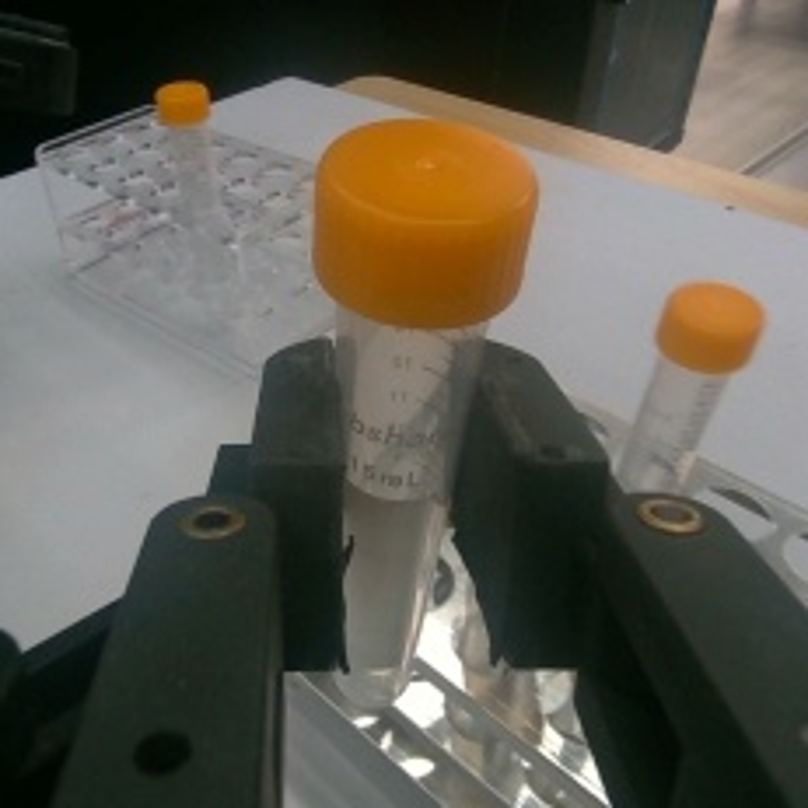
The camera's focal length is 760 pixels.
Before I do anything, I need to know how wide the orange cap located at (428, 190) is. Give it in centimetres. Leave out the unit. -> 2.1
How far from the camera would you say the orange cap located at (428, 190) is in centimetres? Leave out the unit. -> 7.3
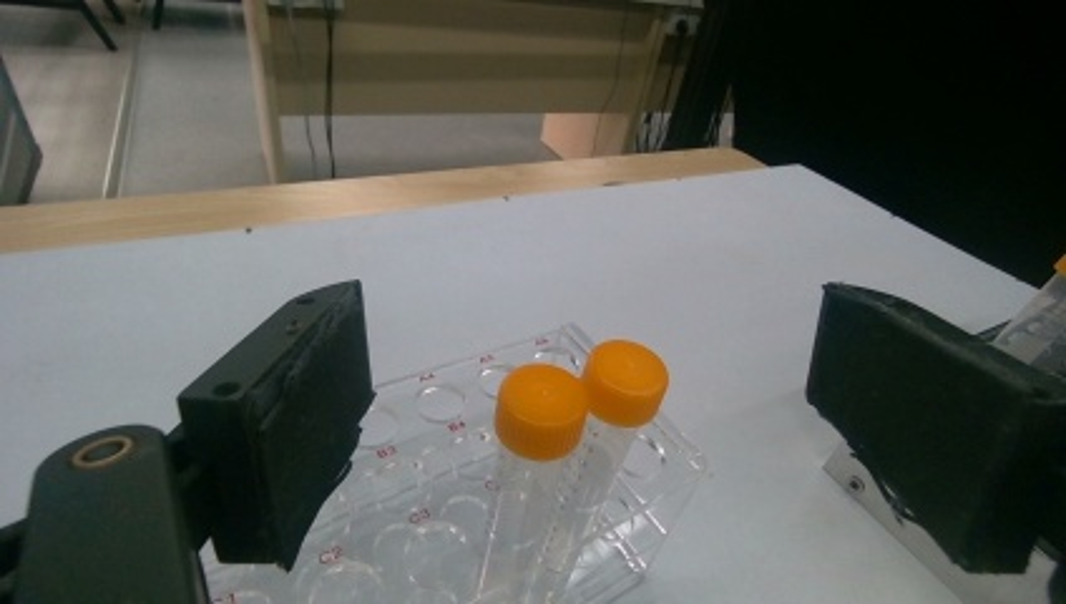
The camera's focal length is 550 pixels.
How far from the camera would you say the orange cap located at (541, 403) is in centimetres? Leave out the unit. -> 12.2
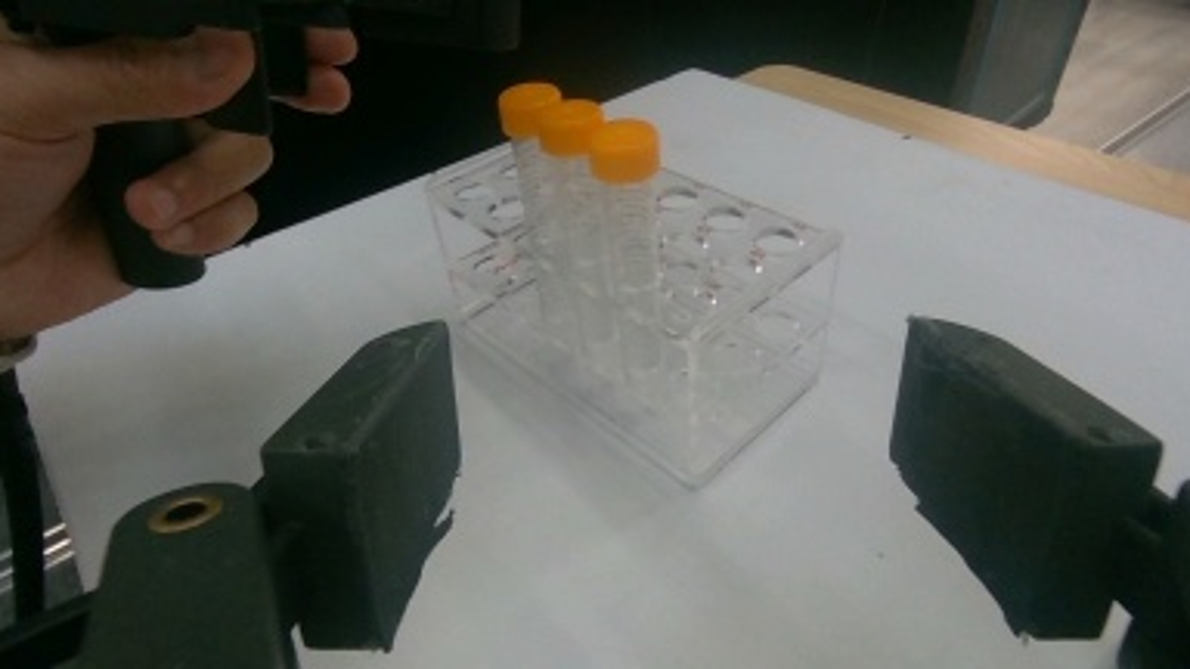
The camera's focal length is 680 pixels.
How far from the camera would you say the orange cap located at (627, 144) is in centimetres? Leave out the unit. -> 19.1
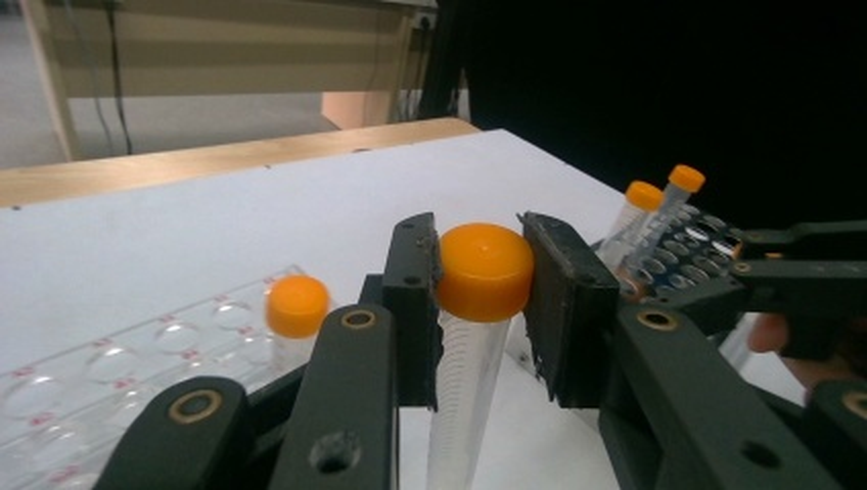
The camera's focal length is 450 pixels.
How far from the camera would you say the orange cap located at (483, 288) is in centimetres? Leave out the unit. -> 9.1
